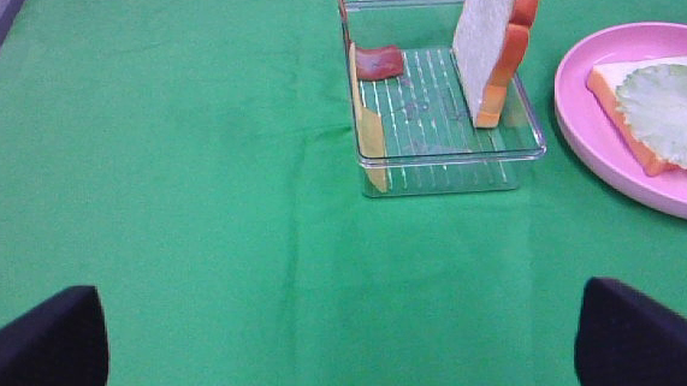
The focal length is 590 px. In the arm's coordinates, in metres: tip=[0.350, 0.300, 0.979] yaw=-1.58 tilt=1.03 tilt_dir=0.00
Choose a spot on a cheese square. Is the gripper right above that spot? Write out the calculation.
Cheese square: pixel (373, 141)
Where the gripper would land: below the picture
Error right in the picture: about 0.030 m
Error up in the picture: about 0.256 m
Picture right, in the arm's axes = (cos(yaw), sin(yaw)) = (cos(-1.58), sin(-1.58)) = (-0.009, -1.000)
Picture up, in the arm's axes = (-sin(yaw), cos(yaw)) = (1.000, -0.009)
Move = error right * picture right + error up * picture up = 0.030 * (-0.009, -1.000) + 0.256 * (1.000, -0.009) = (0.256, -0.032) m
New position = tip + move = (0.350, 0.300) + (0.256, -0.032) = (0.606, 0.268) m
Distance to move = sqrt(0.256^2 + (-0.032)^2) = 0.258 m
Lined up (within 0.02 m)? 0.258 >= 0.02, so no
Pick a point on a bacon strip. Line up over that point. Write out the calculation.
Bacon strip: pixel (378, 61)
Where the gripper would land: below the picture
Error right in the picture: about 0.037 m
Error up in the picture: about 0.351 m
Picture right, in the arm's axes = (cos(yaw), sin(yaw)) = (cos(-1.58), sin(-1.58)) = (-0.009, -1.000)
Picture up, in the arm's axes = (-sin(yaw), cos(yaw)) = (1.000, -0.009)
Move = error right * picture right + error up * picture up = 0.037 * (-0.009, -1.000) + 0.351 * (1.000, -0.009) = (0.351, -0.040) m
New position = tip + move = (0.350, 0.300) + (0.351, -0.040) = (0.701, 0.260) m
Distance to move = sqrt(0.351^2 + (-0.040)^2) = 0.353 m
Already lined up (within 0.02 m)? 0.353 >= 0.02, so no
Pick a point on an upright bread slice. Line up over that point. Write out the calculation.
Upright bread slice: pixel (498, 18)
Where the gripper would land: below the picture
Error right in the picture: about 0.116 m
Error up in the picture: about 0.302 m
Picture right, in the arm's axes = (cos(yaw), sin(yaw)) = (cos(-1.58), sin(-1.58)) = (-0.009, -1.000)
Picture up, in the arm's axes = (-sin(yaw), cos(yaw)) = (1.000, -0.009)
Move = error right * picture right + error up * picture up = 0.116 * (-0.009, -1.000) + 0.302 * (1.000, -0.009) = (0.301, -0.119) m
New position = tip + move = (0.350, 0.300) + (0.301, -0.119) = (0.651, 0.181) m
Distance to move = sqrt(0.301^2 + (-0.119)^2) = 0.324 m
Already lined up (within 0.02 m)? 0.324 >= 0.02, so no
